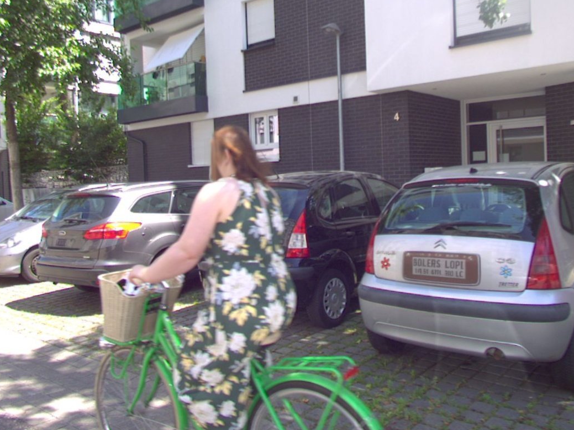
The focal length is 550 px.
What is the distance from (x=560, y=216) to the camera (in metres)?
3.67

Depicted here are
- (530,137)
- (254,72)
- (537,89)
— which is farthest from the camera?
(530,137)

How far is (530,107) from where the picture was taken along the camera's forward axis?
15553 mm

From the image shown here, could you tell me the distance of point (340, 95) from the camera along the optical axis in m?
12.1

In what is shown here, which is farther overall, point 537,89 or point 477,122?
point 477,122

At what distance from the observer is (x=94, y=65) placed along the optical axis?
10.5 m

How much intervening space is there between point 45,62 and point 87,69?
2.79 feet

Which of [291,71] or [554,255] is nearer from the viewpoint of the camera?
[554,255]

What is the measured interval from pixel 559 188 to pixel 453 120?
31.7 feet

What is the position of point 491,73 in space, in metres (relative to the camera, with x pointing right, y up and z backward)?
(3.67, 2.48, -9.79)

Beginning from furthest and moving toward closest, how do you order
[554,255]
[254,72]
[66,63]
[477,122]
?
1. [254,72]
2. [477,122]
3. [66,63]
4. [554,255]

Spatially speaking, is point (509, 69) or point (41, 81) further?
point (41, 81)

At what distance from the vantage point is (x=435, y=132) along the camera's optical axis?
12253 mm

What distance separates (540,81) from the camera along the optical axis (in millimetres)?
11008

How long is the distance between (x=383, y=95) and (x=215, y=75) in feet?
17.3

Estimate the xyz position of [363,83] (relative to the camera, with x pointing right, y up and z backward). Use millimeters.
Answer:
(1670, 2797, -11849)

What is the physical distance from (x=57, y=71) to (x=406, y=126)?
6.83 meters

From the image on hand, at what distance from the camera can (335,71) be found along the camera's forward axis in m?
12.4

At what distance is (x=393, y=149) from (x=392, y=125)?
0.49 metres

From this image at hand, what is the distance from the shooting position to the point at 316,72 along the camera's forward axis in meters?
12.7

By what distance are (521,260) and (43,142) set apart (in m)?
23.2

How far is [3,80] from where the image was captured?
10.9 meters

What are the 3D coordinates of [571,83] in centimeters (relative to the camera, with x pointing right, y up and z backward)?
(569, 256, -1091)
